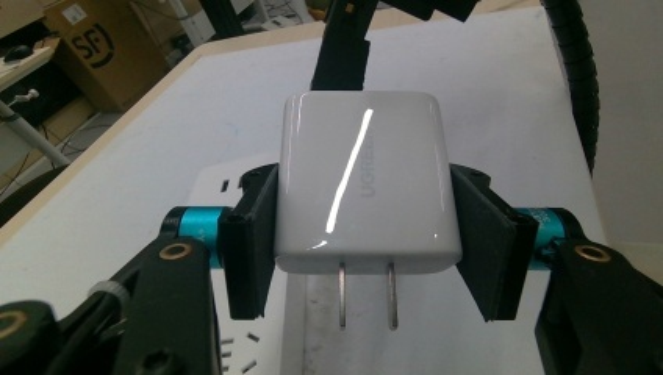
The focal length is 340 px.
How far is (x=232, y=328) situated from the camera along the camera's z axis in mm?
173

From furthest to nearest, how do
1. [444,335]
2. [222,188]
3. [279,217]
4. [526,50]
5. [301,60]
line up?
[301,60]
[526,50]
[222,188]
[444,335]
[279,217]

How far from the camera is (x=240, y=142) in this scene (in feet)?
1.14

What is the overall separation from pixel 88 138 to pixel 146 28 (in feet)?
2.79

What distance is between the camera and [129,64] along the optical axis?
2.21 meters

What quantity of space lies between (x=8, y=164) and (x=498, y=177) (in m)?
1.89

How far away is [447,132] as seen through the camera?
274mm

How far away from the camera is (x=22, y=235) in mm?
343

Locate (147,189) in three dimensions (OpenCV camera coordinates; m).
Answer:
(-0.184, 0.002, 0.337)

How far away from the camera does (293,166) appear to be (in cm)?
8.2

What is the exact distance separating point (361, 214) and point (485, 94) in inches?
10.49

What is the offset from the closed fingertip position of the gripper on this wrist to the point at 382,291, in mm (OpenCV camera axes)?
(20, 53, 83)

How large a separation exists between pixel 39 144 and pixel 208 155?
5.226 feet

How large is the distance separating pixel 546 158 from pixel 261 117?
0.884 feet

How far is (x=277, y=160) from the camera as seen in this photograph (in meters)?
0.26

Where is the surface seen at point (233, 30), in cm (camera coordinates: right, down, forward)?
(-38.1, -61.1, 131.2)

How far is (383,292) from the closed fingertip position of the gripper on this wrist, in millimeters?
100

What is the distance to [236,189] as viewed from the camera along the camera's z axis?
0.25 metres

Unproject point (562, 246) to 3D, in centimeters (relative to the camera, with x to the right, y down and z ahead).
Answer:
(4.2, 1.1, 6.1)

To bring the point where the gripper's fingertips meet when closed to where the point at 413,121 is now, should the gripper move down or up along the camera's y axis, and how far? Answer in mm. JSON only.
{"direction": "up", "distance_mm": 24}

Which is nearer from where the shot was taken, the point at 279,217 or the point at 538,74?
the point at 279,217

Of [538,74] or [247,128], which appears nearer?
[538,74]

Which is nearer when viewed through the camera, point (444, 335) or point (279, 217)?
point (279, 217)

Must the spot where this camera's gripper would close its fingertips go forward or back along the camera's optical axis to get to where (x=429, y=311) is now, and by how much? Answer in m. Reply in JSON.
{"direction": "forward", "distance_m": 0.068}

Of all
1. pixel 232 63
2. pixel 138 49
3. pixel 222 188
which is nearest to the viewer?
pixel 222 188

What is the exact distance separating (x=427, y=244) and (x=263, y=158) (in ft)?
0.69

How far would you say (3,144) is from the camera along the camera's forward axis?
1.40 m
